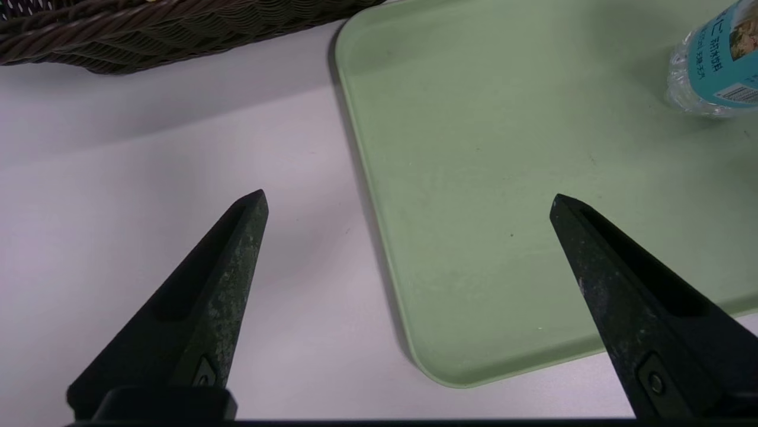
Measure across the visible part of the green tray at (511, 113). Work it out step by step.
Actual size ≈ 25.5 cm
Edges: (375, 209), (722, 121)
Apparent size = √((722 − 375)² + (209 − 121)²) = 358 px
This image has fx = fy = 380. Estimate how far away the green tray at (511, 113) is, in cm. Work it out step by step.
Depth = focal length × actual size / apparent size = 380 × 25.5 / 358 = 27.1 cm
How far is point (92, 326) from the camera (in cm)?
26.3
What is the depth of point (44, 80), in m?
0.28
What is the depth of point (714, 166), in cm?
26.6
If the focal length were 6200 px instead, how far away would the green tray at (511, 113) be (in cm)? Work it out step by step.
Depth = focal length × actual size / apparent size = 6200 × 25.5 / 358 = 441.6 cm
